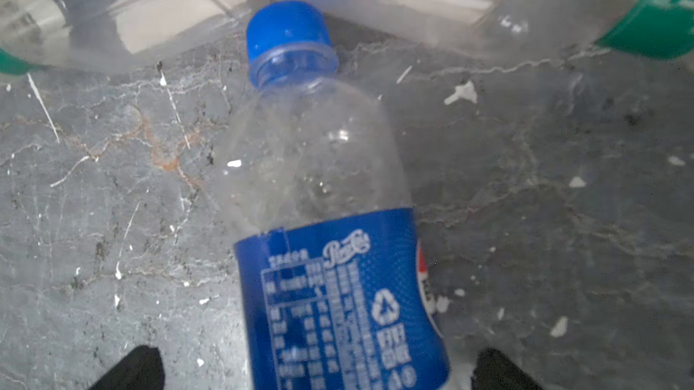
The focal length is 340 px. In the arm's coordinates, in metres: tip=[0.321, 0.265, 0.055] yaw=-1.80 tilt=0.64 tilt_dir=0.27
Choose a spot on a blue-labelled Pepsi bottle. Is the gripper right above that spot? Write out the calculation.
Blue-labelled Pepsi bottle: at (327, 285)
Going straight down, the gripper lands at: (313, 362)
Error right in the image ≈ 0.008 m
Error up in the image ≈ 0.023 m
Image right, in the arm's axes = (cos(yaw), sin(yaw)) = (cos(-1.80), sin(-1.80)) = (-0.227, -0.974)
Image up, in the arm's axes = (-sin(yaw), cos(yaw)) = (0.974, -0.227)
Move = error right × image right + error up × image up = 0.008 × (-0.227, -0.974) + 0.023 × (0.974, -0.227) = (0.021, -0.013) m
Target = tip + move = (0.321, 0.265) + (0.021, -0.013) = (0.342, 0.252) m
Length of the move = √(0.021² + (-0.013)²) = 0.025 m
Lined up (within 0.02 m)? 0.025 ≥ 0.02, so no
